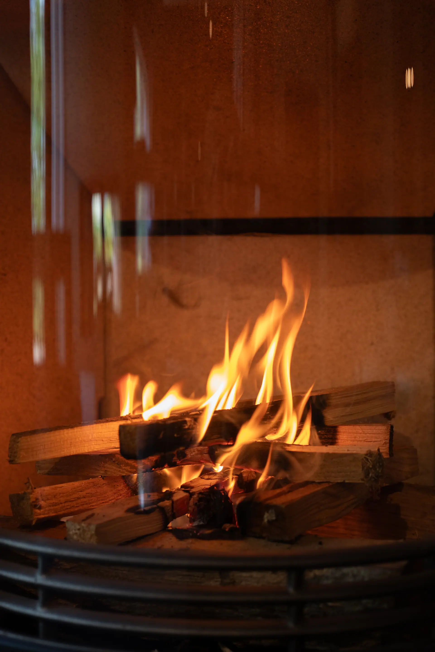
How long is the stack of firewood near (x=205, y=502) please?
That's around 299 mm.

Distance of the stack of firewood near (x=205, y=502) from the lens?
Around 590 mm.

